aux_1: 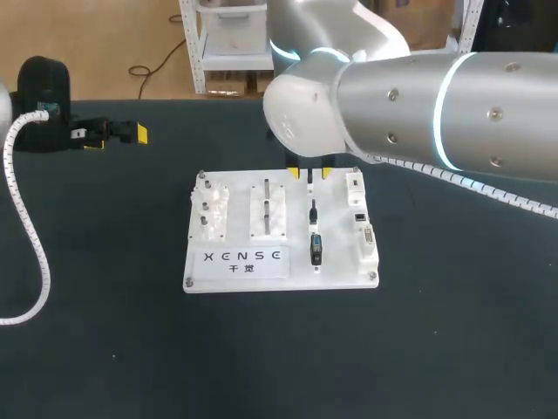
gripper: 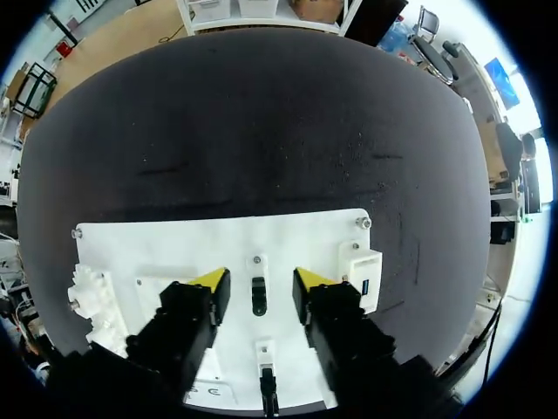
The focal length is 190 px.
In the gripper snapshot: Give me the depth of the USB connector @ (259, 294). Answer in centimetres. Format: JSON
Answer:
{"result_cm": 10.6}
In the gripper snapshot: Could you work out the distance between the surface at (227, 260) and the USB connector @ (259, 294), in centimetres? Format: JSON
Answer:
{"result_cm": 3.5}
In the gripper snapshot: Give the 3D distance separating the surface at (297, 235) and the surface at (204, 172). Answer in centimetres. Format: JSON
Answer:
{"result_cm": 8.4}
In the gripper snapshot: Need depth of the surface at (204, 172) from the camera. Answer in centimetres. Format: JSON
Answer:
{"result_cm": 13.5}
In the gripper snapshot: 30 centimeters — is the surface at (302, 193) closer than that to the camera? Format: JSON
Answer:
{"result": true}
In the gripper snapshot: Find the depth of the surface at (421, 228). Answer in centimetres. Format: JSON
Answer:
{"result_cm": 14.8}
